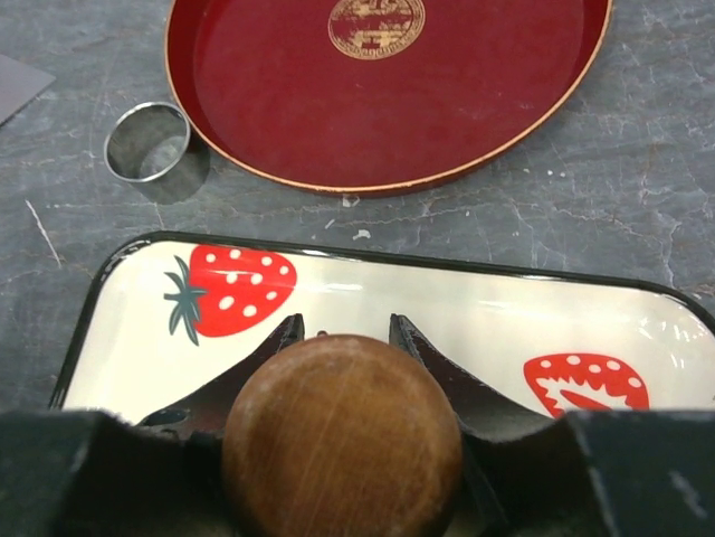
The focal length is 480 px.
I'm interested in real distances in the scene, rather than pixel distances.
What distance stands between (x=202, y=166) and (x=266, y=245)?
8.3 centimetres

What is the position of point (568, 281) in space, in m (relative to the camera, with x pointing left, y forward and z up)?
(-0.112, 0.257, -0.007)

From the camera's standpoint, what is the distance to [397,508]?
6.7cm

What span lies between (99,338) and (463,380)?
0.267 m

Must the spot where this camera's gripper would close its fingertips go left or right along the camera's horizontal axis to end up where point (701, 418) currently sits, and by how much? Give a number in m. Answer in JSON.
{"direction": "right", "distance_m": 0.027}

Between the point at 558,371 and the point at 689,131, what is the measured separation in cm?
16.7

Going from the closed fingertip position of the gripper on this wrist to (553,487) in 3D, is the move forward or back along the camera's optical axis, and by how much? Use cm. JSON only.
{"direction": "back", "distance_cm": 11.3}

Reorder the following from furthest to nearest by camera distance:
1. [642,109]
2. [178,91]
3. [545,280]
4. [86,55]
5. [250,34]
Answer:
[86,55] → [250,34] → [178,91] → [642,109] → [545,280]

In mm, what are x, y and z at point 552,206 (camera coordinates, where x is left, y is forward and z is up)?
(-114, 282, 36)

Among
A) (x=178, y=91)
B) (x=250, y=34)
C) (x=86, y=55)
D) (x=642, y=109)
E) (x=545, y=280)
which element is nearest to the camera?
(x=545, y=280)

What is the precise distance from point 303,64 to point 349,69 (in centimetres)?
3.5

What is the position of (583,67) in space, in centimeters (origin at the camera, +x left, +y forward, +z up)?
(-13.2, 28.1, 11.7)

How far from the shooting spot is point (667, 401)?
0.769 ft

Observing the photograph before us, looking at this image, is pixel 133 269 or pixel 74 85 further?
pixel 74 85

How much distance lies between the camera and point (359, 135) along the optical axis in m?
0.316

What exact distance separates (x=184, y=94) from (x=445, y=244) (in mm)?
207

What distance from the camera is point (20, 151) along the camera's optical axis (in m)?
0.369

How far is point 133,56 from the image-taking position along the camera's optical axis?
0.383 m

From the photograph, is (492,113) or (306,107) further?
(306,107)

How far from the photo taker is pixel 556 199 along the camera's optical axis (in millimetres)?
283

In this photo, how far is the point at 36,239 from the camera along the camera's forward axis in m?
0.337

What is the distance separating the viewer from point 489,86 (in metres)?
0.313

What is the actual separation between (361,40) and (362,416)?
32.9cm

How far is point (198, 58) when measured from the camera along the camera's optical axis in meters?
0.366

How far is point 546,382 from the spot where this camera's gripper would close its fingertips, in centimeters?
14.5

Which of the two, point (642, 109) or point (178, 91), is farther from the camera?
point (178, 91)

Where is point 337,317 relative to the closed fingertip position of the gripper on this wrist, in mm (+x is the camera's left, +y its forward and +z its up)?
(8, 128, -10)
